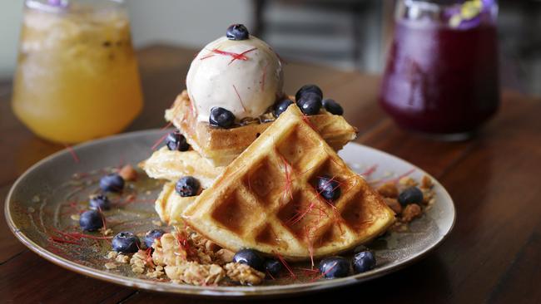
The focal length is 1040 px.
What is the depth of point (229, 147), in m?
0.560
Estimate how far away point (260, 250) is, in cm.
53.6
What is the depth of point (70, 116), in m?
0.729
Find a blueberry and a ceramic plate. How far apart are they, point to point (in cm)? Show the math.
Blueberry: at (335, 267), depth ~ 51.5 cm
Ceramic plate: at (135, 213), depth ~ 60.1 cm
Difference across the image ~ 11.2 cm
Depth difference = 60.1 - 51.5 = 8.6 cm
Total distance = sqrt(difference across the image**2 + depth difference**2) = sqrt(11.2**2 + 8.6**2) = 14.1 cm
